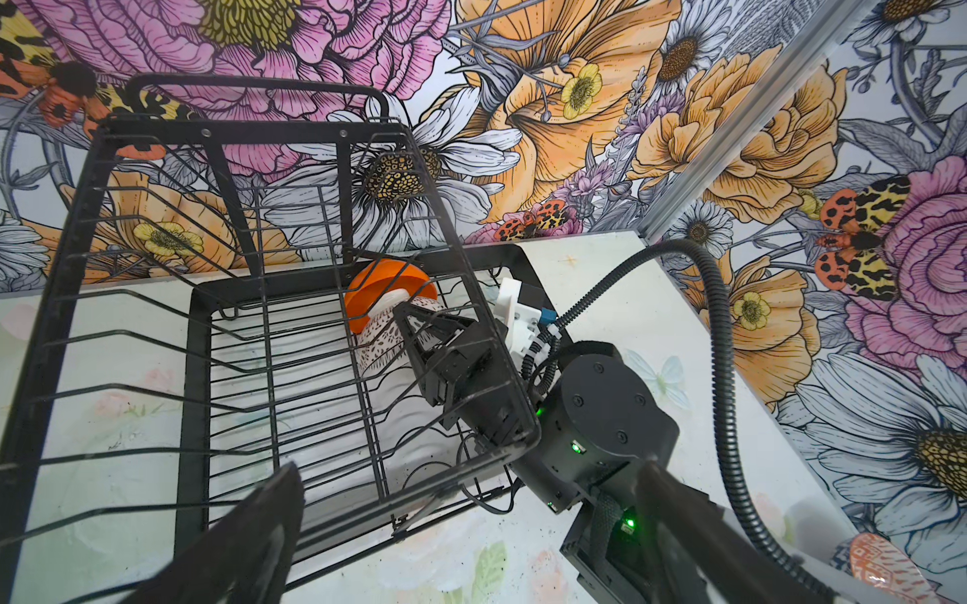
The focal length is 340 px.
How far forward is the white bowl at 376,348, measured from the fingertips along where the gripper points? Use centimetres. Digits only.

24.7

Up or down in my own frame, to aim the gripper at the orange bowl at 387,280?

down

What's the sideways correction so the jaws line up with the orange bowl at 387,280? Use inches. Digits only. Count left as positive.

3.4

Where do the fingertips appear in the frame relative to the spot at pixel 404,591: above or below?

above

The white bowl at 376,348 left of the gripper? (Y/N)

Y

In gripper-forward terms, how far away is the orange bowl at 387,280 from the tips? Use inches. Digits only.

10.8

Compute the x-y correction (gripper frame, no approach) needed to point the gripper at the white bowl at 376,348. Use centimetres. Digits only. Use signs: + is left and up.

(10.0, -13.2)

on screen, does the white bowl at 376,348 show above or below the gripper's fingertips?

above

